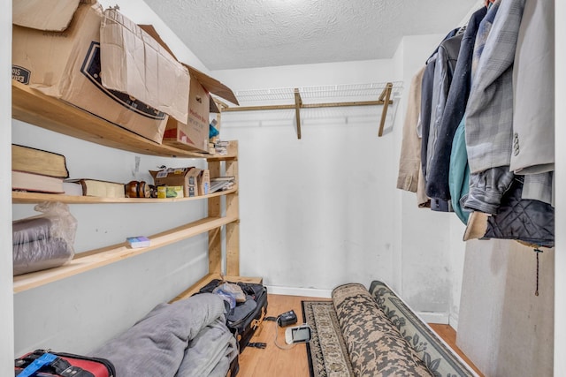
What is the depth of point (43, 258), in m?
0.745
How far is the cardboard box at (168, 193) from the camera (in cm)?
133.7
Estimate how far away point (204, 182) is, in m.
1.693
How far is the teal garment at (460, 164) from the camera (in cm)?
71.4
